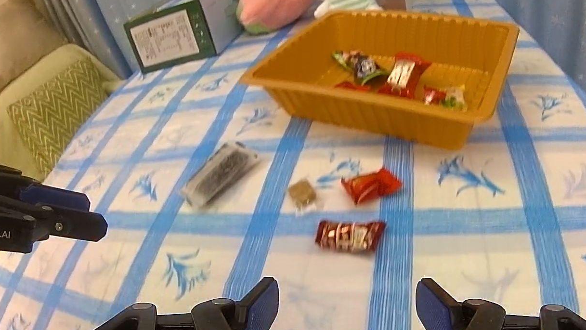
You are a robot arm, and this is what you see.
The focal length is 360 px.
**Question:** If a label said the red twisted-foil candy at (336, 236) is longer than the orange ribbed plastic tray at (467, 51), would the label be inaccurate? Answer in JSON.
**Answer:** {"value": "yes"}

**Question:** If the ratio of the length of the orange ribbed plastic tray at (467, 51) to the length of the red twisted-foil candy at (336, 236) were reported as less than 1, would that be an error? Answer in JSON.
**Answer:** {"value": "yes"}

